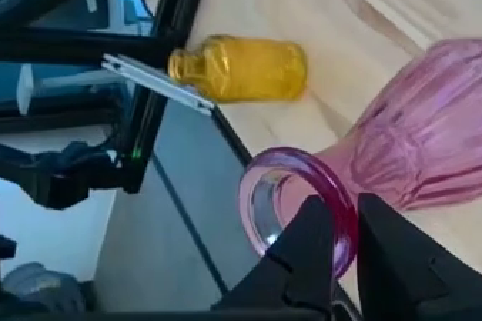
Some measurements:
Q1. camera to the yellow vase at x=240, y=69 distance pls
A. 61.8 in
B. 119.2 in
C. 16.7 in
D. 32.1 in
A1. C

Q2. Can the hand, opened 1.8 in, get around the yellow vase at x=240, y=69?
A. Yes
B. No
A2. B

Q3. Next: overall length of the yellow vase at x=240, y=69.
A. 5.2 in
B. 3.1 in
A3. A

Q4. Can you tell how far the ribbed pink vase at x=442, y=141 is from the camera?
A. 7.6 in
B. 5.4 in
A4. B

